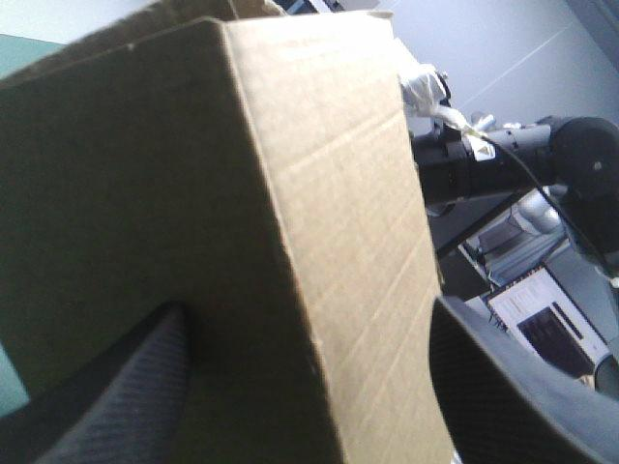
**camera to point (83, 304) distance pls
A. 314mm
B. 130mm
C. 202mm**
B

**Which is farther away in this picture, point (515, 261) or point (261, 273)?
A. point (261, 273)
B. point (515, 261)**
B

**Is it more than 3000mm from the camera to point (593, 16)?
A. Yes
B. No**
B

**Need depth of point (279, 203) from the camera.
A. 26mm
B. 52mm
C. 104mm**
C

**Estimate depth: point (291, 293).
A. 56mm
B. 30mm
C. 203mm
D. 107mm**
D

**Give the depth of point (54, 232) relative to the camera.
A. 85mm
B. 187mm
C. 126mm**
C

